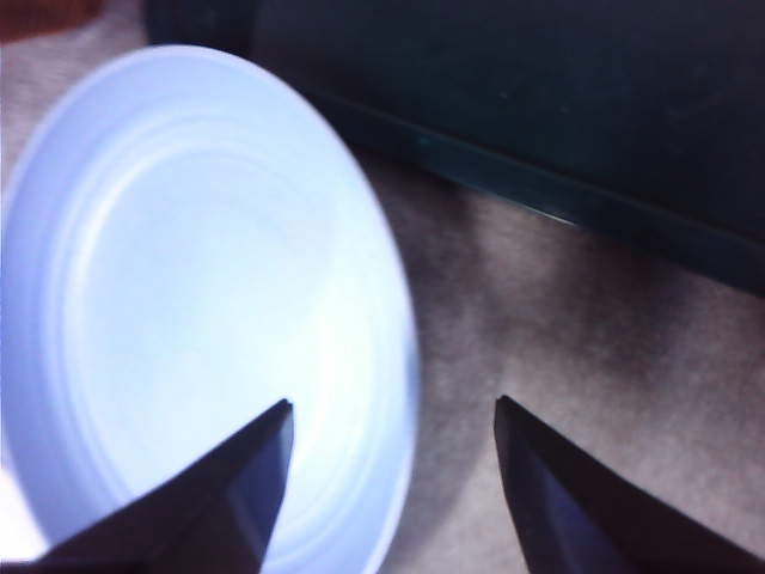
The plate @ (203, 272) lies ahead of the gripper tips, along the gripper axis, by 3.3 in.
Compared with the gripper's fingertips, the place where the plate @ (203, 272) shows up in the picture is higher.
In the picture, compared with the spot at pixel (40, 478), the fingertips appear higher.
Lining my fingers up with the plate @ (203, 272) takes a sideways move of 2.8 in left.
